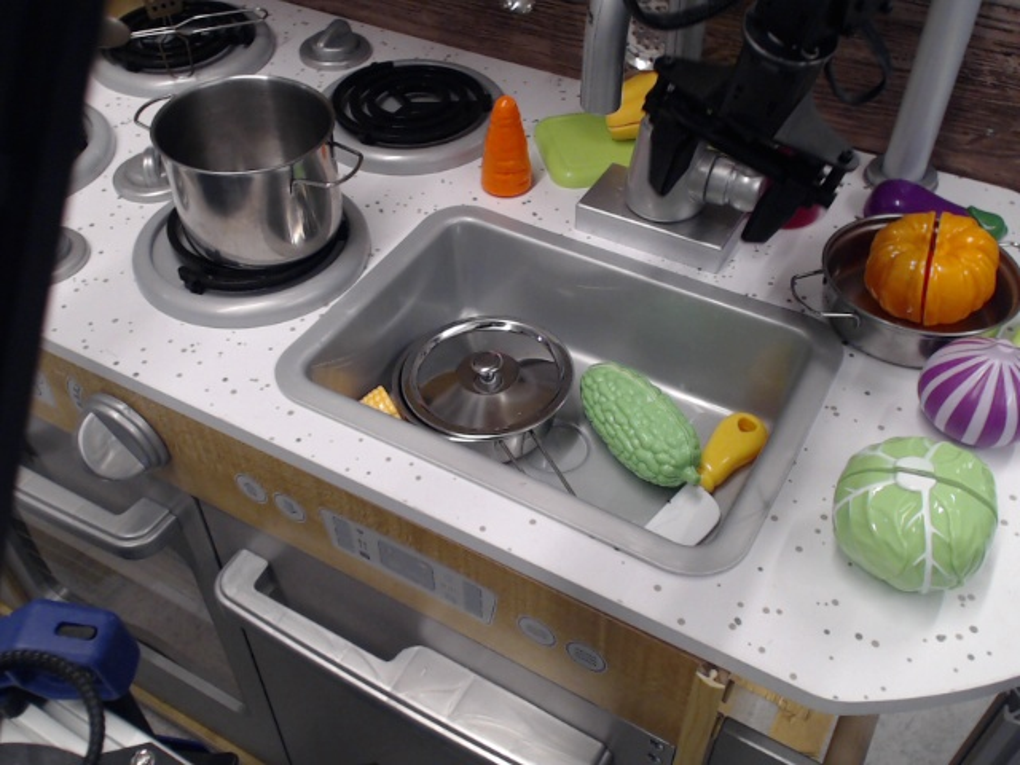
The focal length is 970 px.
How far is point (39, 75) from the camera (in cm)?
14.1
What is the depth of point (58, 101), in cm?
14.5
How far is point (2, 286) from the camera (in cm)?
15.2
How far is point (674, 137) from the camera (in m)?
0.459
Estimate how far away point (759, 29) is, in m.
0.399
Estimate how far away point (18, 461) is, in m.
0.170
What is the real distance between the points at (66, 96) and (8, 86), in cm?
0.9
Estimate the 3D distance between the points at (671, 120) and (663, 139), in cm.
1.2
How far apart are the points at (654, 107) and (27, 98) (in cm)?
36.4
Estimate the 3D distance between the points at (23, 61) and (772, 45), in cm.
32.4
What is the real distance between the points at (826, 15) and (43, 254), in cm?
32.3
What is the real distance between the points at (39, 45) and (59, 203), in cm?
2.5
